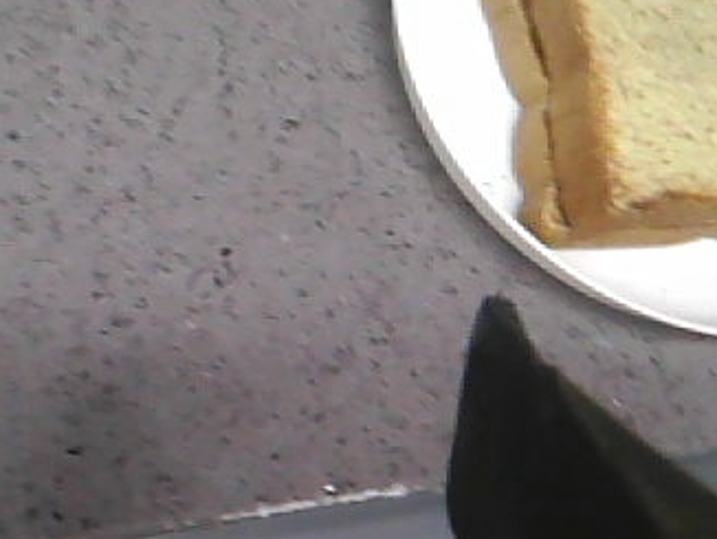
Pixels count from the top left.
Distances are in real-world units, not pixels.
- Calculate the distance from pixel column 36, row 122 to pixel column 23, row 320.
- About 5.0cm
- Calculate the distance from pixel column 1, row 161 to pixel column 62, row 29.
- About 4.1cm
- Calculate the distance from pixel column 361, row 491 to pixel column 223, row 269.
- About 6.2cm
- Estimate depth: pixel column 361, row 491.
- About 26.2cm
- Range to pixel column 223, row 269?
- About 26.6cm
